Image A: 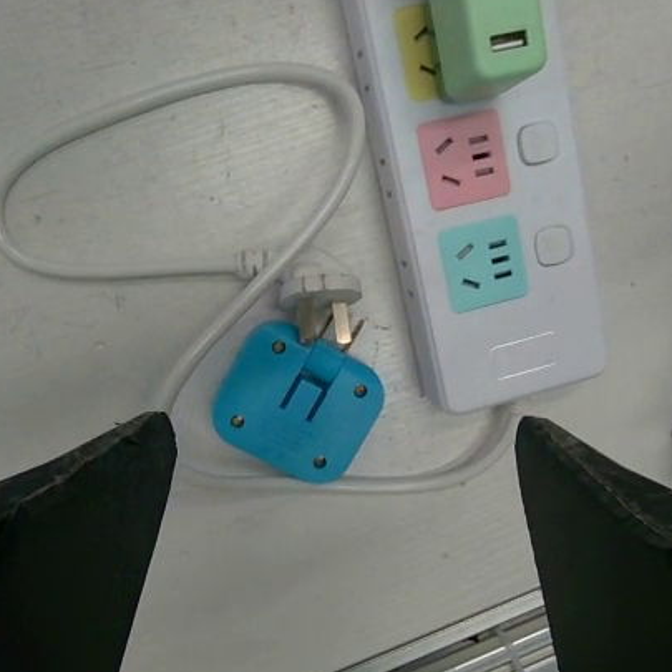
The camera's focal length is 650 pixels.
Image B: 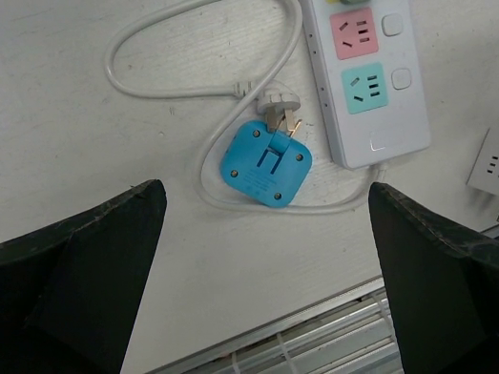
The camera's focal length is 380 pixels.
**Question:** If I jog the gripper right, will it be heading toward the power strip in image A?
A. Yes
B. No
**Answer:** A.

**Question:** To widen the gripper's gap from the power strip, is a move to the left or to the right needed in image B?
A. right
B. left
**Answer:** B.

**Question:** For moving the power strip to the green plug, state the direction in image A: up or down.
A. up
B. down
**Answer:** A.

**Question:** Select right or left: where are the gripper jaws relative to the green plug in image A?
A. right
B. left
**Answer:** B.

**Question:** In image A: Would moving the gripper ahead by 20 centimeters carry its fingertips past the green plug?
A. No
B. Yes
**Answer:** B.

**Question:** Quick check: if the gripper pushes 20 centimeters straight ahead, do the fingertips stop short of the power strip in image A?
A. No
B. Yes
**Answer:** A.

